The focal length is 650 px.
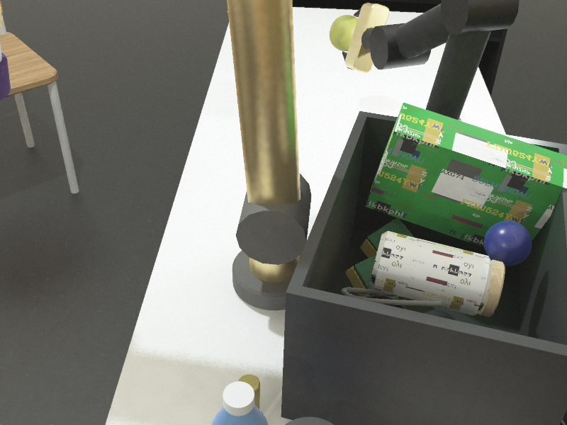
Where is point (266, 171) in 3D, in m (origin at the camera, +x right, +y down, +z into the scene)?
(-0.021, -0.053, 0.829)

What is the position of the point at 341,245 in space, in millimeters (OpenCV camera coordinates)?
(88, 49, 977)

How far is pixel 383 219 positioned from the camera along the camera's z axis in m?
1.071

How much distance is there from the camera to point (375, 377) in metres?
0.716

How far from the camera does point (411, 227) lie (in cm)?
106.4

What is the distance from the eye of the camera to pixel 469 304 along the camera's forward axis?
2.532 ft

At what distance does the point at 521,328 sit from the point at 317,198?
1.364 feet

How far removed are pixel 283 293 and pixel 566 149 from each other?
17.54 inches

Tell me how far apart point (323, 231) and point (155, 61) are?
8.523ft

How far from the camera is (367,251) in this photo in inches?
38.88

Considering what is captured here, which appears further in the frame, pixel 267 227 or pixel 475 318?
pixel 475 318

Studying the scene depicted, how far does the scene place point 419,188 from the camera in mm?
912

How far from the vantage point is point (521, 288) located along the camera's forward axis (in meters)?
0.986

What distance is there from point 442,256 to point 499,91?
2.434 meters

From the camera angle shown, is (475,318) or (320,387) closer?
(320,387)

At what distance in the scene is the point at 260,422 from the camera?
2.105 feet

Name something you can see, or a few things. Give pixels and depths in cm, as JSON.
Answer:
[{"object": "box", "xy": [464, 177], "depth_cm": 87.2}]

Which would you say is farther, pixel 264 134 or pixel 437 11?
pixel 437 11
